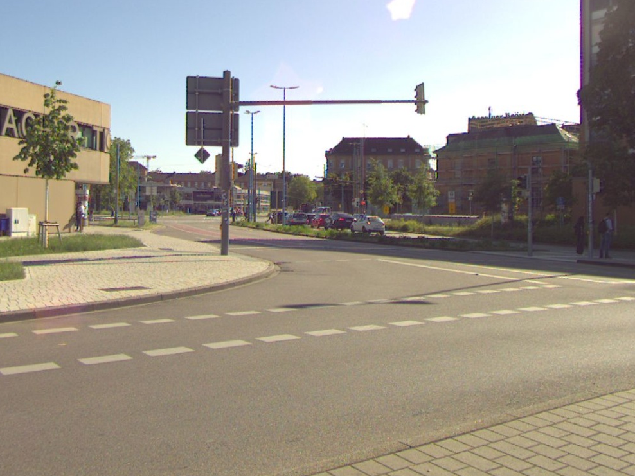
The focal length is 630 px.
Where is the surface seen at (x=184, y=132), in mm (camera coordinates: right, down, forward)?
(-4654, -3547, 21615)

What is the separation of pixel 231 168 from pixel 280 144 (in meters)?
34.4

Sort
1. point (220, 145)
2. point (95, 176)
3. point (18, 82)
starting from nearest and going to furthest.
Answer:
point (220, 145), point (18, 82), point (95, 176)

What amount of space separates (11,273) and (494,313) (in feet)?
31.3

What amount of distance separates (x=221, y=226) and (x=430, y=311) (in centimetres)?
1335

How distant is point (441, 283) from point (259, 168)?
66.4 metres

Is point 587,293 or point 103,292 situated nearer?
point 103,292

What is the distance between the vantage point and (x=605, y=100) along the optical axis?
44.8 metres

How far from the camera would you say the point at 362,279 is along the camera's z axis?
13389mm

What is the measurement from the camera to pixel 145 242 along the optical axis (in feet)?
75.5

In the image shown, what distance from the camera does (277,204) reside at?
193ft

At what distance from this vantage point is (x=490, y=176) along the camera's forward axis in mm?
52356

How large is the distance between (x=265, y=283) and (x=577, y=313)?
17.7ft

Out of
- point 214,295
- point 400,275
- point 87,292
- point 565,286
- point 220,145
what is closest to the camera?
point 87,292

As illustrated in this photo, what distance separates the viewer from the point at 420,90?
25329mm

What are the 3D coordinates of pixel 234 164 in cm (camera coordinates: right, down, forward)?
(-291, -246, 2186)

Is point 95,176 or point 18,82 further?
point 95,176

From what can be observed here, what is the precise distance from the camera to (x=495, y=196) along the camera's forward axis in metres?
52.4

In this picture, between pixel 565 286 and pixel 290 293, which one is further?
pixel 565 286

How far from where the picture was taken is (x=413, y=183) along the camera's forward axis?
63.4 meters

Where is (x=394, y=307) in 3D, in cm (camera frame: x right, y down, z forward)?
(110, 97, 988)

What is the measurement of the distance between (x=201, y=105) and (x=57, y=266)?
9183mm

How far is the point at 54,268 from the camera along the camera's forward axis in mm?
14062
